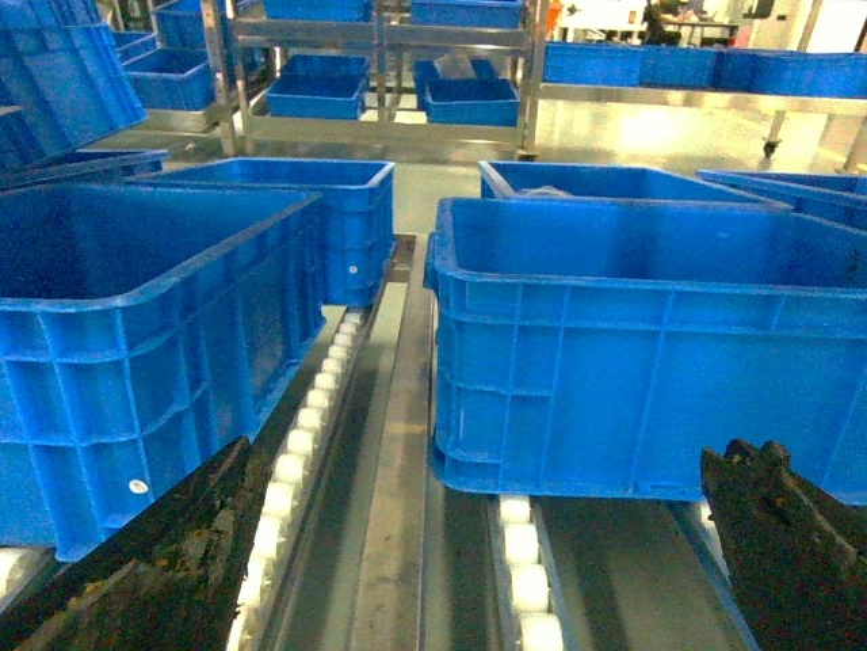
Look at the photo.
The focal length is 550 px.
Depth-wise, along the approach, the box near (650, 354) lies in front of the fingers by 21 centimetres.
To grasp the box near (650, 354), the jaws have to slide right.
